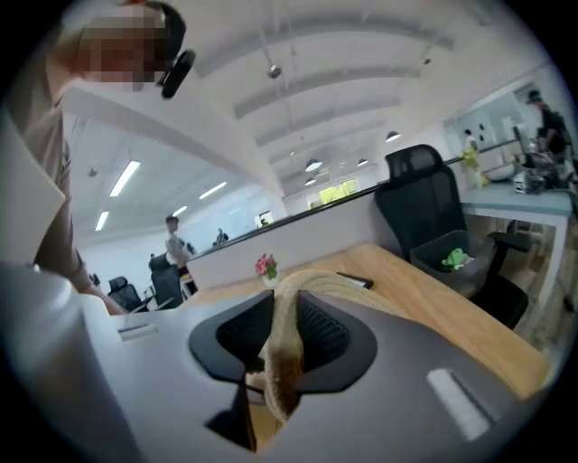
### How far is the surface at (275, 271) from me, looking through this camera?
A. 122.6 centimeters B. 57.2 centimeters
B

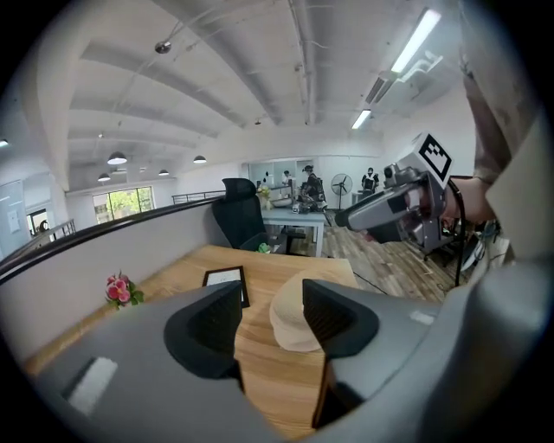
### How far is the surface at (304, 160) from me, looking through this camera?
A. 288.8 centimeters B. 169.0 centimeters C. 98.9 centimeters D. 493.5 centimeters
D

